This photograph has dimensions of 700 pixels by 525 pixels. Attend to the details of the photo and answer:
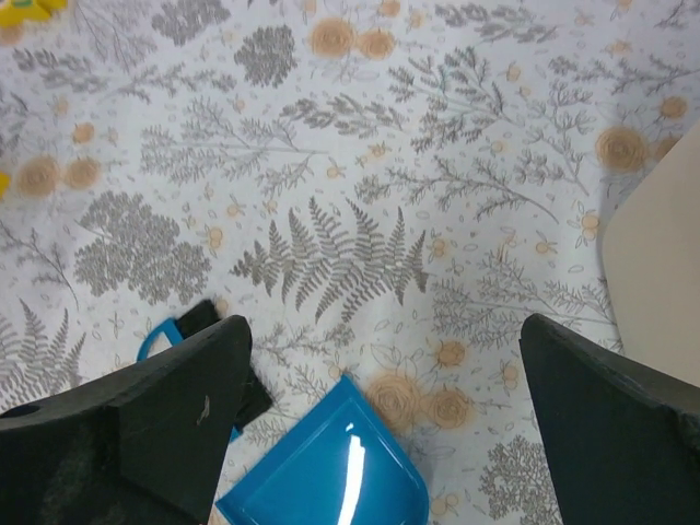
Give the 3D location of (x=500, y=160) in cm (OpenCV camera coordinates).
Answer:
(12.1, -8.2, 37.2)

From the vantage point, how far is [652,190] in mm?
247

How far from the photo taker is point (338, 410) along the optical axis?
0.349 meters

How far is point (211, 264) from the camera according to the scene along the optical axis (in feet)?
1.294

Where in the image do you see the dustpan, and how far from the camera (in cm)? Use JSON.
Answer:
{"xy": [325, 481], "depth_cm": 34.0}

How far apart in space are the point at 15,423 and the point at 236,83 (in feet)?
1.331

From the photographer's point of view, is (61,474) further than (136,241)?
No

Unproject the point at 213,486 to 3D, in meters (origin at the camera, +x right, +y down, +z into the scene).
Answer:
(-0.034, 0.057, 0.122)

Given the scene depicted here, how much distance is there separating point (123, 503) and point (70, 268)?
389mm

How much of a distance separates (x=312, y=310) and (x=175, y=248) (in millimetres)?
128

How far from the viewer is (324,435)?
13.67 inches

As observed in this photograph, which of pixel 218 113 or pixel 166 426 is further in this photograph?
pixel 218 113

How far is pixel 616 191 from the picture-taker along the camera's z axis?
0.351 metres

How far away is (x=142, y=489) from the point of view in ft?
0.287

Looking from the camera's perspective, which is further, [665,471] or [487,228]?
[487,228]

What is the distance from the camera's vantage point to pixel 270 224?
0.393 m

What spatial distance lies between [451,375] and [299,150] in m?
0.221

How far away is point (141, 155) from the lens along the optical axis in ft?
1.405
